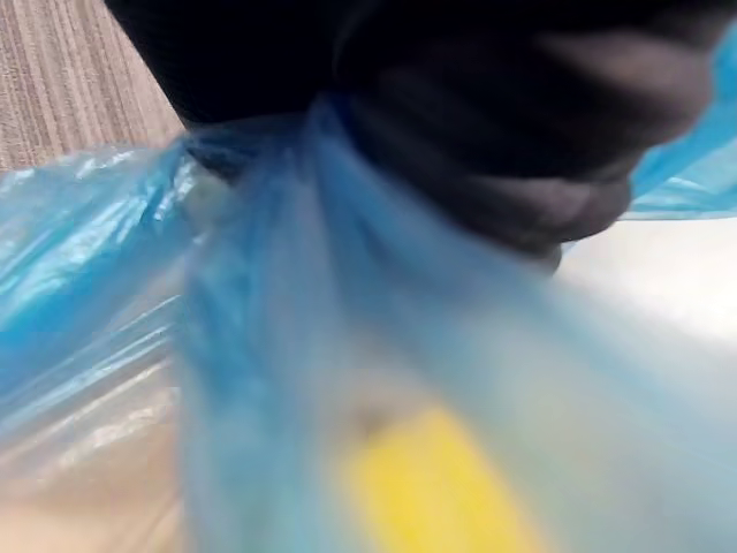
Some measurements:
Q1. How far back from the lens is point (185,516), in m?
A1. Approximately 0.085 metres

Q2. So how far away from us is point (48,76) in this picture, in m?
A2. Approximately 0.539 metres

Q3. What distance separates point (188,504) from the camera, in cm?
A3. Approximately 8.6 centimetres

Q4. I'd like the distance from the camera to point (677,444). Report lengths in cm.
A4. Approximately 13.3 centimetres

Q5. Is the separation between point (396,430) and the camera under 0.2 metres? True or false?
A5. True

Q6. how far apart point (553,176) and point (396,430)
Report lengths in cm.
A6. Approximately 7.5 centimetres

